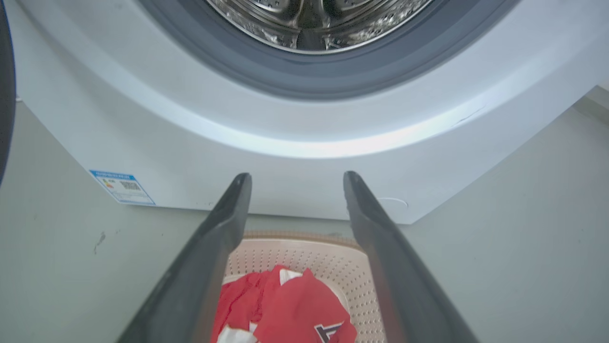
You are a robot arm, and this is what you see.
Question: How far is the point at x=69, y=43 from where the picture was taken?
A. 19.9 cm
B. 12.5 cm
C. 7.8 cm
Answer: A.

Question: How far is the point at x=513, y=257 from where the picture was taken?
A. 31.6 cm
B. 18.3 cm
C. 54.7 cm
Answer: C.

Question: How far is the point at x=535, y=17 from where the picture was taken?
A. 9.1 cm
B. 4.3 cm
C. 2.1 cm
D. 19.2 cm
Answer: D.

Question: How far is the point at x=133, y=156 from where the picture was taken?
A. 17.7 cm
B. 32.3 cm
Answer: B.

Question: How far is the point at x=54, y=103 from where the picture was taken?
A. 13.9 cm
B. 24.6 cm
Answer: B.

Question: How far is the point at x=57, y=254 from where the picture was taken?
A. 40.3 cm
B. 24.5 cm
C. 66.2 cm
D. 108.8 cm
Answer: A.

